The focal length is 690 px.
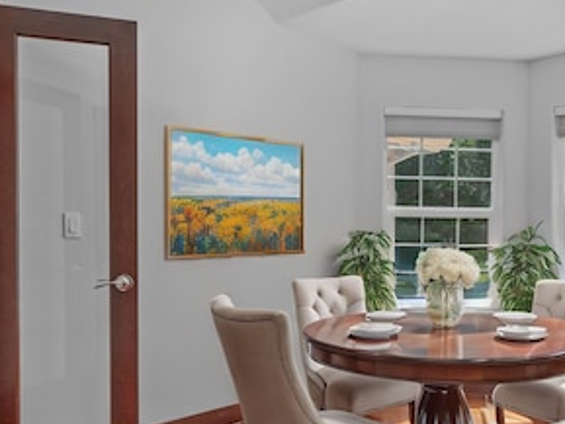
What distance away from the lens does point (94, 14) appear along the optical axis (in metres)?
3.56

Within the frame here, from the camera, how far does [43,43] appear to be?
321cm

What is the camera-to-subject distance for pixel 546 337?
241 centimetres

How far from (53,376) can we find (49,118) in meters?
1.15

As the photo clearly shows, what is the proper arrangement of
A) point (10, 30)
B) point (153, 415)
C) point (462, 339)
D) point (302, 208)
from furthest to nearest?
point (302, 208) → point (153, 415) → point (10, 30) → point (462, 339)

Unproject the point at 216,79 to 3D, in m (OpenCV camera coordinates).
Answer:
(-0.37, -0.76, 4.15)

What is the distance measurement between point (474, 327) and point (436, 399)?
0.37 meters

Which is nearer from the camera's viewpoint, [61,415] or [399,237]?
[61,415]

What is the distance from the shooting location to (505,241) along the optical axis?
5003mm

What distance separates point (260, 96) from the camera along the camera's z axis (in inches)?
174

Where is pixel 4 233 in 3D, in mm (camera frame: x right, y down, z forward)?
(-1134, 100, 3020)

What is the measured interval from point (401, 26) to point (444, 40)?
1.32 feet

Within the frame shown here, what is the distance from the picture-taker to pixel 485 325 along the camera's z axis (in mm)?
2825

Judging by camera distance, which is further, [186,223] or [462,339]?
[186,223]

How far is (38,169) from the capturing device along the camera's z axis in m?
3.20

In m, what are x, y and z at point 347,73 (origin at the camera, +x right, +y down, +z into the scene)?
(0.48, -1.00, 5.06)

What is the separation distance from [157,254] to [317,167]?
4.68ft

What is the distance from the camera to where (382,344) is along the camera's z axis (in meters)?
2.33

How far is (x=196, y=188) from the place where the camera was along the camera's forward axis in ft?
13.1

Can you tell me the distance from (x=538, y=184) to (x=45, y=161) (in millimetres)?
3417

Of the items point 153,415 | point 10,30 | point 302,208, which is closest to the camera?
point 10,30

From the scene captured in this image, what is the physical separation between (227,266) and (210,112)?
901mm

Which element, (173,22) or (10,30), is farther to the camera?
(173,22)
